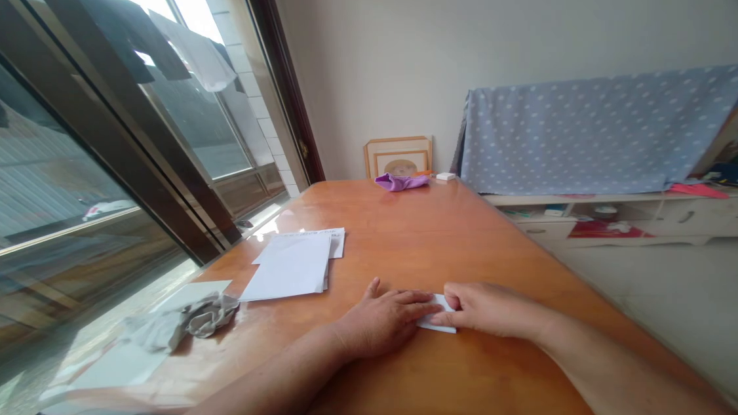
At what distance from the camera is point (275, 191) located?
11.985 ft

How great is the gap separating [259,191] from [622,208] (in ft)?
14.028

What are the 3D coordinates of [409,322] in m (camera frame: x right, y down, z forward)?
(0.056, 0.212, 0.272)

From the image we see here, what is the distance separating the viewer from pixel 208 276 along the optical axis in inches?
19.58

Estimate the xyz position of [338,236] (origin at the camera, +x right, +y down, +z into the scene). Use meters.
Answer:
(-0.086, 0.110, 0.585)

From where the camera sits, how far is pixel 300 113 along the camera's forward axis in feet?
4.191

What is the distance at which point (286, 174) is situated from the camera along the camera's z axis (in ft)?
5.015

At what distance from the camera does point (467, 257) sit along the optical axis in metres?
0.434

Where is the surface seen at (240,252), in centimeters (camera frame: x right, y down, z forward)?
(-35.5, 16.5, 57.5)

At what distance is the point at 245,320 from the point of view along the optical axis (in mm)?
345

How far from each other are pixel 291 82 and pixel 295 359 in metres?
1.480

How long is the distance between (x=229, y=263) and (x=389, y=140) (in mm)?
1354

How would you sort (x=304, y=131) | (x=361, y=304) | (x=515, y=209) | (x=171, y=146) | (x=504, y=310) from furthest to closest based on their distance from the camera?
(x=515, y=209)
(x=304, y=131)
(x=171, y=146)
(x=361, y=304)
(x=504, y=310)

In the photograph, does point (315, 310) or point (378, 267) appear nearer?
point (315, 310)

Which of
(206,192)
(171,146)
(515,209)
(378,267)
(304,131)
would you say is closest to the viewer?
(378,267)

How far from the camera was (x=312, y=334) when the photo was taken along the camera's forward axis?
0.796ft

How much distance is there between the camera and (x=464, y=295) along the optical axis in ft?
0.904

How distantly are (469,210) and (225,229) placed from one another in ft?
2.735

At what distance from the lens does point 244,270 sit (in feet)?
1.594

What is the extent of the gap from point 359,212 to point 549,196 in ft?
4.585

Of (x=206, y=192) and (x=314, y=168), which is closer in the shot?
(x=206, y=192)

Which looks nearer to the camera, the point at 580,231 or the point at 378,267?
the point at 378,267

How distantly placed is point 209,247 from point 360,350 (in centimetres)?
65.3
